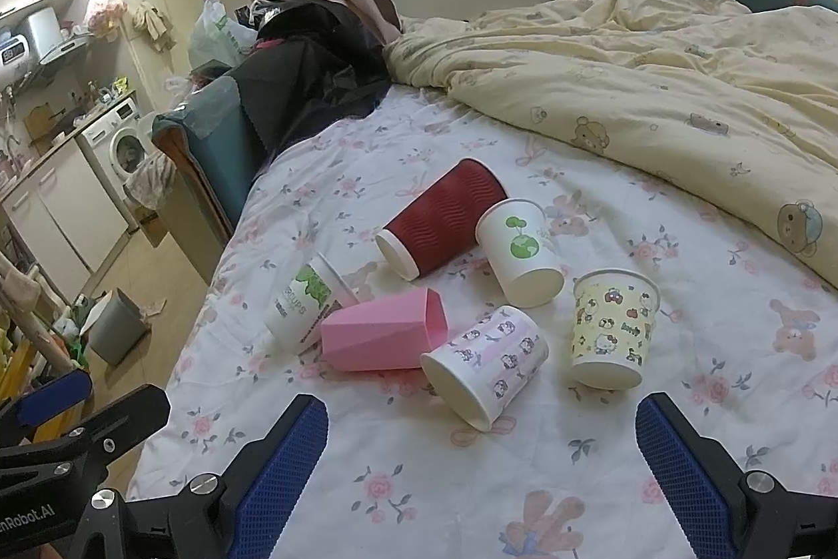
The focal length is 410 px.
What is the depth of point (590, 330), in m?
0.275
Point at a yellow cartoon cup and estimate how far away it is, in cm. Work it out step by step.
Location: (617, 303)
Edges: (612, 389), (618, 268)
Size in pixels = √((618 − 612)² + (389 − 268)²) = 121 px
True size ≈ 8.7 cm
Depth = focal length × true size / size in pixels = 410 × 8.7 / 121 = 29.5 cm
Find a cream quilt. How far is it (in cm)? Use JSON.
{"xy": [784, 117], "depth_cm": 41.2}
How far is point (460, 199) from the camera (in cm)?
40.5
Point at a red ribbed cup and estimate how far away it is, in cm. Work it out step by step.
Location: (432, 231)
Edges: (421, 195), (467, 249)
Size in pixels = √((467 − 421)² + (249 − 195)²) = 71 px
True size ≈ 7.4 cm
Depth = focal length × true size / size in pixels = 410 × 7.4 / 71 = 42.7 cm
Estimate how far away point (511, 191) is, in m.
0.500
